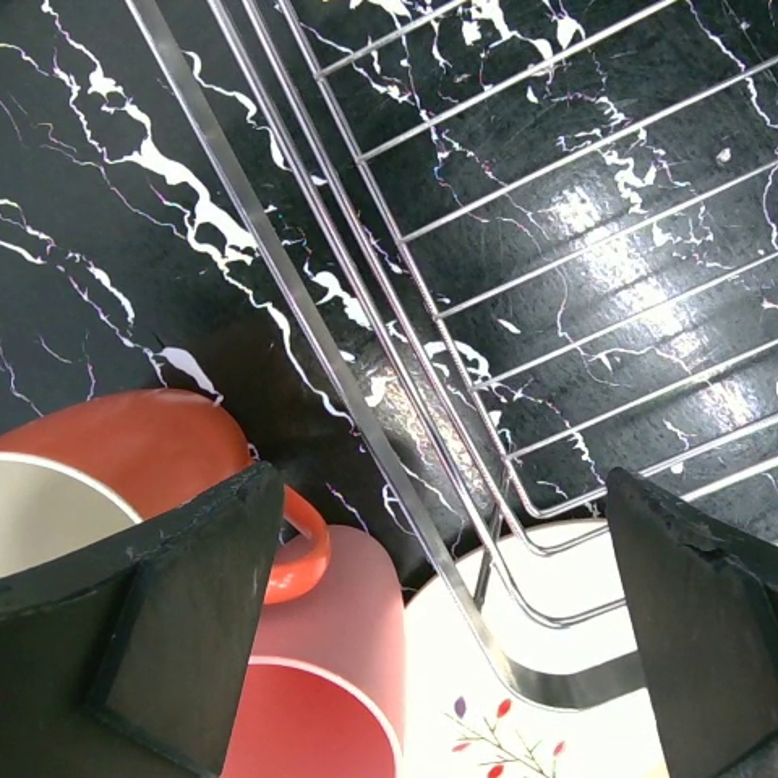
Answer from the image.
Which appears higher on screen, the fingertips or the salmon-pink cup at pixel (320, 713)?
the fingertips
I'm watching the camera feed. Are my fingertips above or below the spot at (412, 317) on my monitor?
below
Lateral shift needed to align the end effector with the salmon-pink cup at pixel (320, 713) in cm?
5.0 centimetres left
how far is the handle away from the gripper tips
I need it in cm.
7.3 centimetres
